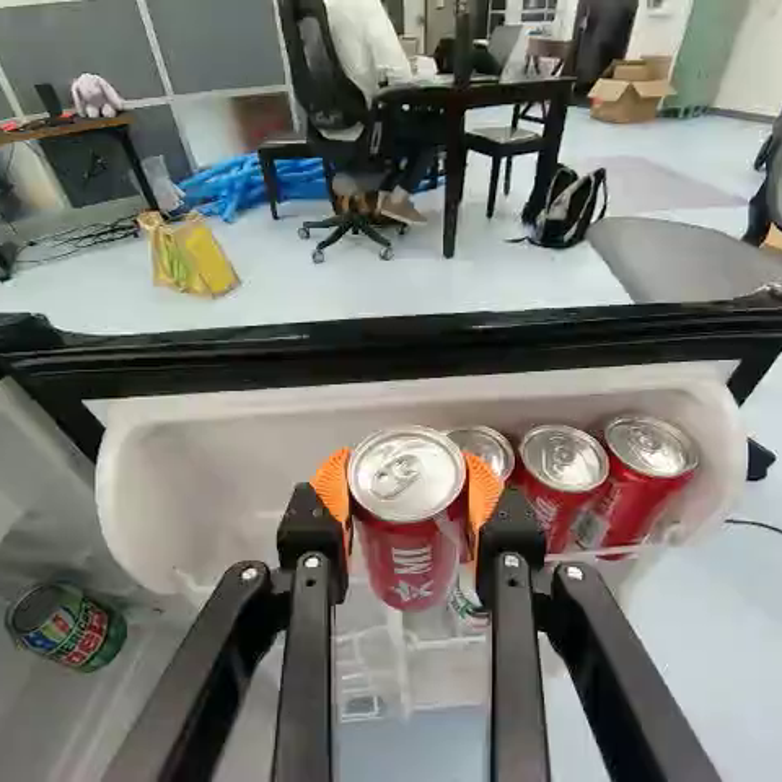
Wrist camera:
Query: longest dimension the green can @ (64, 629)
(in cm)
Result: 12.0 centimetres end to end.
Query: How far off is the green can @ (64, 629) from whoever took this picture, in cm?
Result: About 37.6 centimetres from the camera.
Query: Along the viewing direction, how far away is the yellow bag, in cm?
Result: Approximately 178.9 centimetres.
